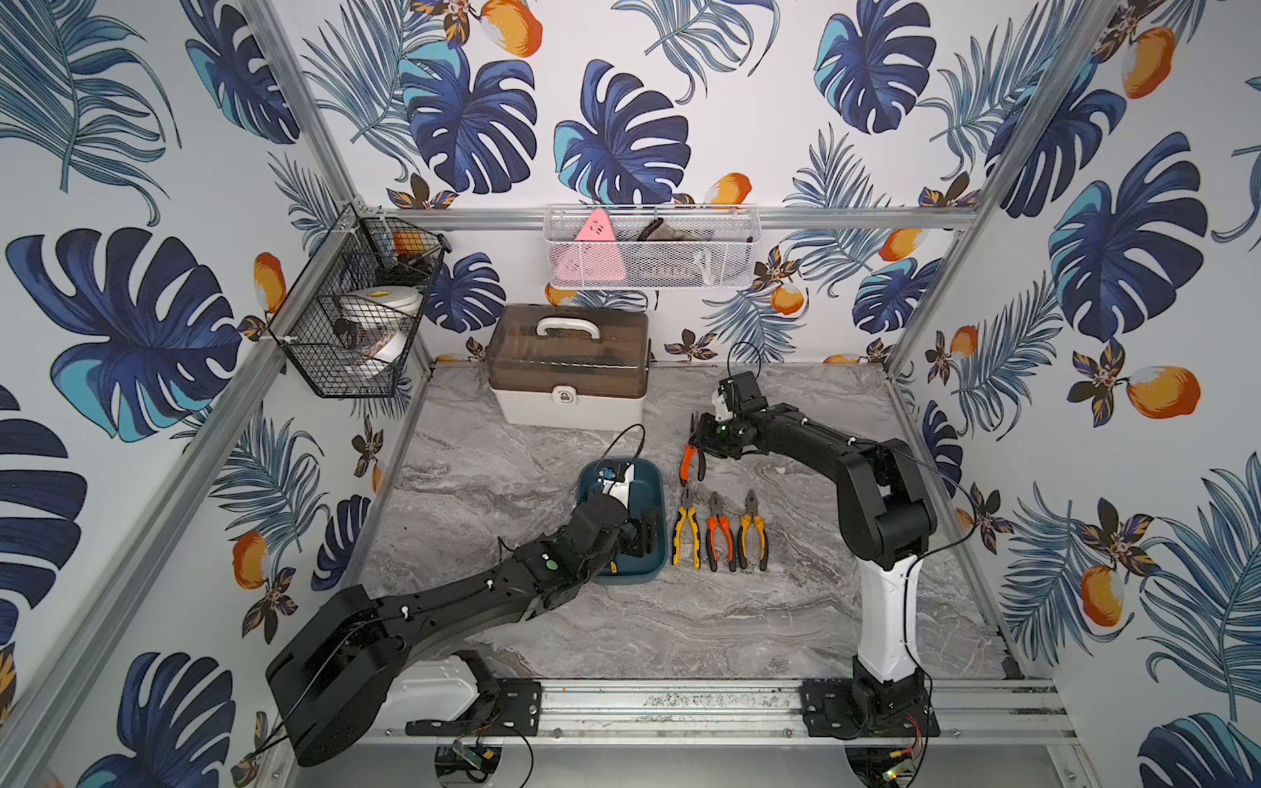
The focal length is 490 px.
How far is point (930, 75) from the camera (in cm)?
78.1
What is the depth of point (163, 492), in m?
0.554
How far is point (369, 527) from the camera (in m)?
1.006
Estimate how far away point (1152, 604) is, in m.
0.629
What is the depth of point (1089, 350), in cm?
72.4
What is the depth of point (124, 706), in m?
0.521
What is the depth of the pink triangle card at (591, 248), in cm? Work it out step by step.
Real span ~ 12.1 cm
Edge pixels: (591, 215), (591, 282)
Span in pixels = 282 - 215 = 67 px
Distance from the camera = focal length * real span / span in pixels = 490 * 12.1 / 67 = 88.5 cm
